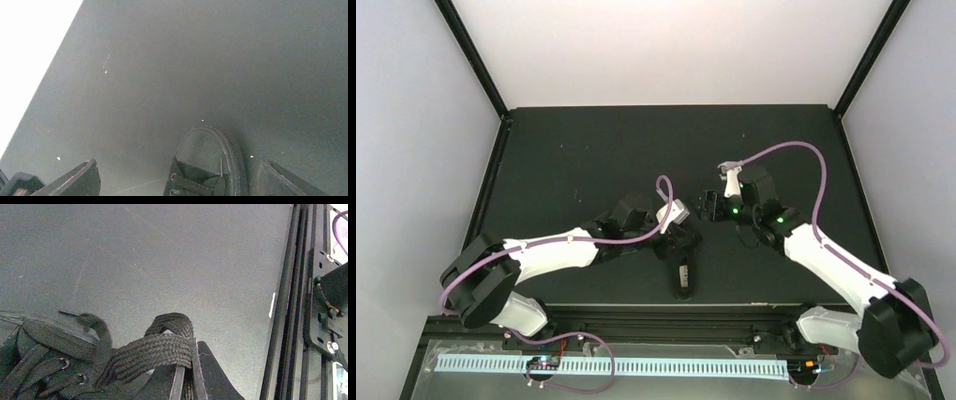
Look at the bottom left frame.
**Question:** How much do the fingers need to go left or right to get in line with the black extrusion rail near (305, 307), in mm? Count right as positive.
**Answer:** 165

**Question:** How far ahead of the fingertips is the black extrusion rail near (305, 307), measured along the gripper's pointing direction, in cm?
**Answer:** 20.7

